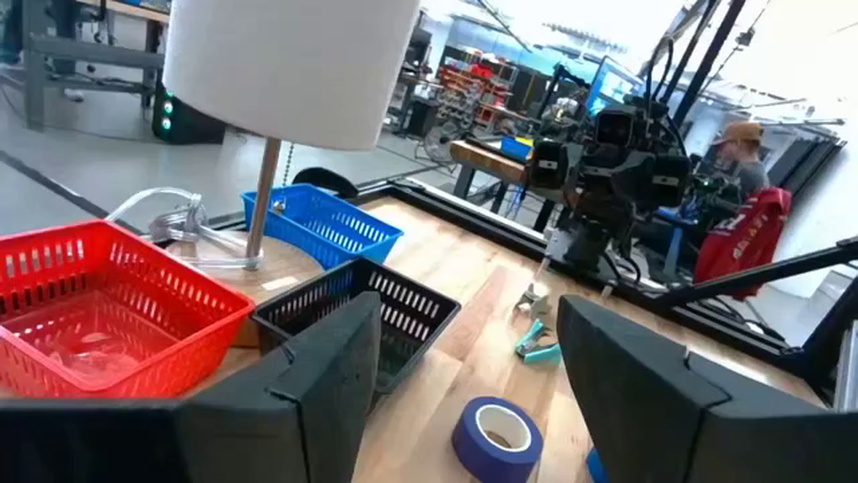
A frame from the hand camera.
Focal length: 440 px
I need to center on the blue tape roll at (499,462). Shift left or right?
right

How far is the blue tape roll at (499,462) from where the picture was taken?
297mm

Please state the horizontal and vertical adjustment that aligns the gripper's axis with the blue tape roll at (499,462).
right 35mm; down 185mm

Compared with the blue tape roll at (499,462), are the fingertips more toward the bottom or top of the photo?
top

